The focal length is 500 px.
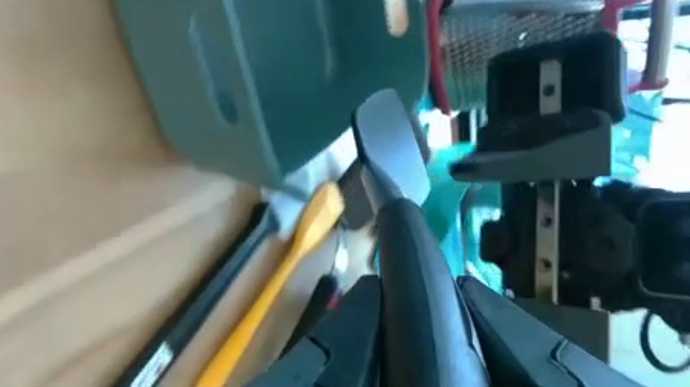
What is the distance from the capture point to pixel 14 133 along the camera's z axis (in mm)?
203

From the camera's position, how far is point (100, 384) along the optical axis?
240mm

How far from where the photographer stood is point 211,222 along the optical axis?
0.300 m

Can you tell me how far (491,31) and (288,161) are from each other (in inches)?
14.12

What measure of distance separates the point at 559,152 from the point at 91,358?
0.772ft

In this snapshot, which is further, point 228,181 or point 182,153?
point 228,181

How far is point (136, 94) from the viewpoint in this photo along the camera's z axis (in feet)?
0.826

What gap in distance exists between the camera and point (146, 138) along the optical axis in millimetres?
257

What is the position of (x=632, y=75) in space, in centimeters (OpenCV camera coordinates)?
(30.8, -12.6, 51.7)

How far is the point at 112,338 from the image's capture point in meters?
0.245

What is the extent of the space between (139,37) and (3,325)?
0.136 m

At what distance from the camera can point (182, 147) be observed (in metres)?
0.259

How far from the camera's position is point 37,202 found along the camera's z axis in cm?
21.2

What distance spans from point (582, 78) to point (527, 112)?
30 mm

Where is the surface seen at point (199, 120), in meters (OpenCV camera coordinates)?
(-0.069, -0.035, 0.240)

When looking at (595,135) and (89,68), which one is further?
(89,68)

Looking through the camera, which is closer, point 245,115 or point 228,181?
point 245,115
